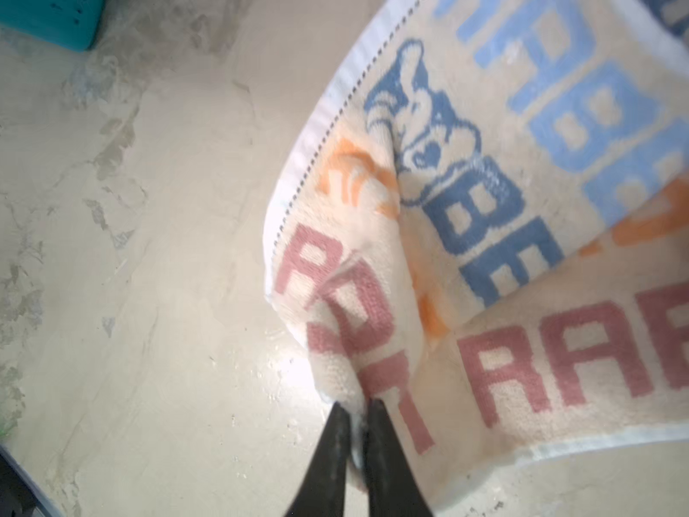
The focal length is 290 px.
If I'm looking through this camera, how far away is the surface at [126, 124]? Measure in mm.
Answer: 263 mm.
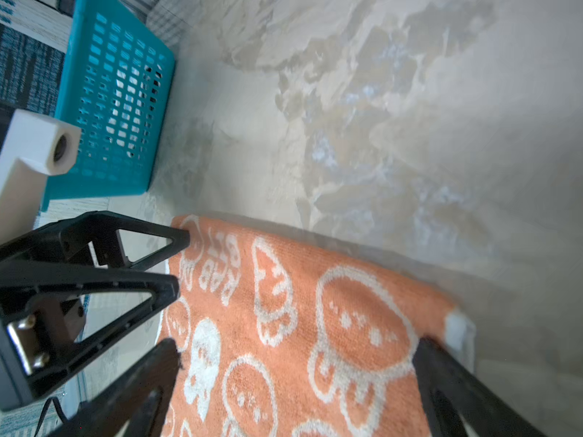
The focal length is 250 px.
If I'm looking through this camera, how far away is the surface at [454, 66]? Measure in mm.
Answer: 104 mm.
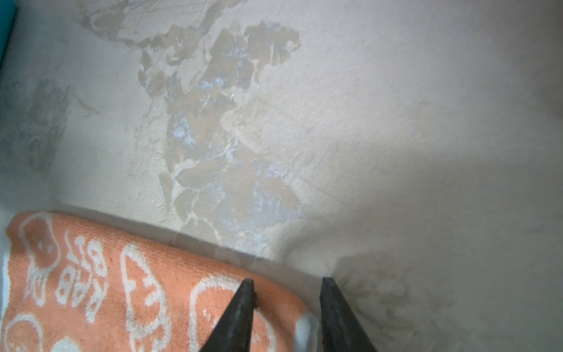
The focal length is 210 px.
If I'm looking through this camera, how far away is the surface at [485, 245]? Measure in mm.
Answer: 80 mm.
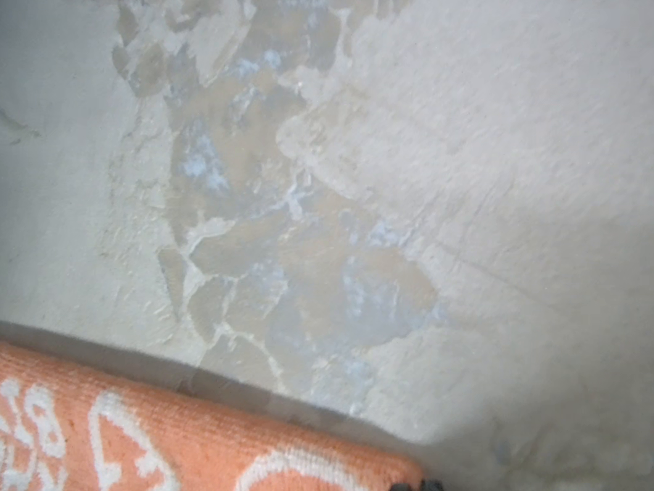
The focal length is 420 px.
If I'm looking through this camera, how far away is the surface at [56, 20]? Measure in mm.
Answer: 211 mm.
